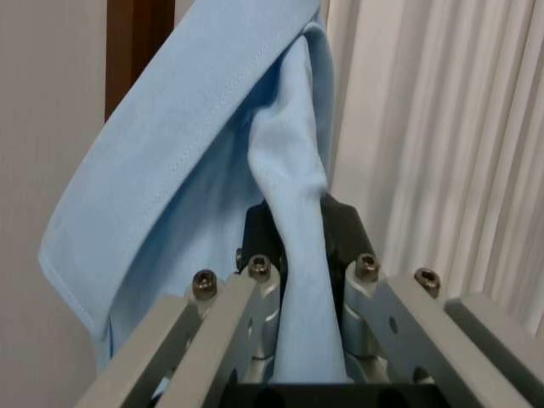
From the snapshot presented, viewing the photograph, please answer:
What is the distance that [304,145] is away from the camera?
114 millimetres

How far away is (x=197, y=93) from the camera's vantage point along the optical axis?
11.7 cm

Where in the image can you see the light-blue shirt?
[204, 128]

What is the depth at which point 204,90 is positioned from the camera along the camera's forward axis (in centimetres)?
11.7

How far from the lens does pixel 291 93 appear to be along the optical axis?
118mm

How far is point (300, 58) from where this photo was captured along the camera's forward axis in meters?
0.123

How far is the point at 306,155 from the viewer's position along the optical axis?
4.46 inches
